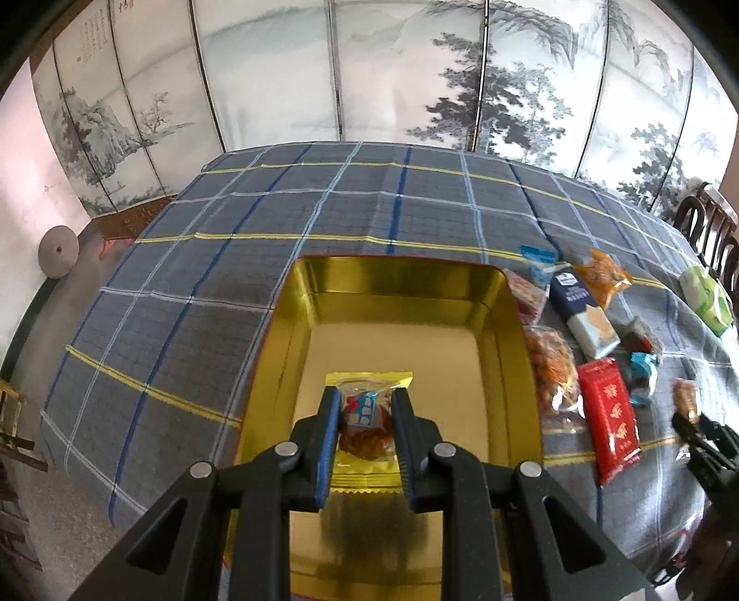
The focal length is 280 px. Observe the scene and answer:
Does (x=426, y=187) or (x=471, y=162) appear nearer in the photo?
(x=426, y=187)

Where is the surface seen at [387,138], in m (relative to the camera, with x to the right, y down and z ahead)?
(0.087, -0.671, 0.897)

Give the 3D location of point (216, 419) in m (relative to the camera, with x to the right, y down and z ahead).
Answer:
(-0.120, 0.081, 0.198)

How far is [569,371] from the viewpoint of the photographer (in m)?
0.19

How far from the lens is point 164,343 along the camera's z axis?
0.791 feet

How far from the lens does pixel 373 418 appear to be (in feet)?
0.35

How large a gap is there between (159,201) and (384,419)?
169.8cm

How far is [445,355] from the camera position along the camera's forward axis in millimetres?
224

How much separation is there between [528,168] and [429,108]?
20.50 inches

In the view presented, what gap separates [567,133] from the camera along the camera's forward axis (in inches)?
27.08

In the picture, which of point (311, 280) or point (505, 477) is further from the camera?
point (311, 280)

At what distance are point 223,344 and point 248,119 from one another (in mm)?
1052

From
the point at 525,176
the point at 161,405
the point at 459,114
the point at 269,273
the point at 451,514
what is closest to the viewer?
the point at 451,514

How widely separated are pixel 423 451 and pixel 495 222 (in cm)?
34.5

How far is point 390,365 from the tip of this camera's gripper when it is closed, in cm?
9.2

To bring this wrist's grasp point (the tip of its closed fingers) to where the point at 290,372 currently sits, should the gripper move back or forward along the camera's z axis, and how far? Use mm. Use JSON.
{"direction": "forward", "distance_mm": 84}

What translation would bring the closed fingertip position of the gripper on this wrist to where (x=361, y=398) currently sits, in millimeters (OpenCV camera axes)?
(-1, -2, -18)

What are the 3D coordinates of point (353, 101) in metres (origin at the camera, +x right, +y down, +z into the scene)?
(-0.040, -0.778, 0.791)

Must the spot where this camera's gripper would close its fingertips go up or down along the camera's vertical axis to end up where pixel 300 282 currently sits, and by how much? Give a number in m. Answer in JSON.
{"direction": "up", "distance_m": 0.066}

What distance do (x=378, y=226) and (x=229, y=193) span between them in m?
0.28

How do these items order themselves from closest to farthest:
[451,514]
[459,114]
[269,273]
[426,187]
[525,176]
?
1. [451,514]
2. [269,273]
3. [426,187]
4. [525,176]
5. [459,114]

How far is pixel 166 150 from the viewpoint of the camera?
0.92 m

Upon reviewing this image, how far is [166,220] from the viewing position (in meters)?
0.39

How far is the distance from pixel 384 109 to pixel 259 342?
0.96 metres

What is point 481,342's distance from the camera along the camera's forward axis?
0.749 feet

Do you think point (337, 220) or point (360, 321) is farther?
point (337, 220)

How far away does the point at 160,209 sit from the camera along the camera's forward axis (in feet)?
3.95
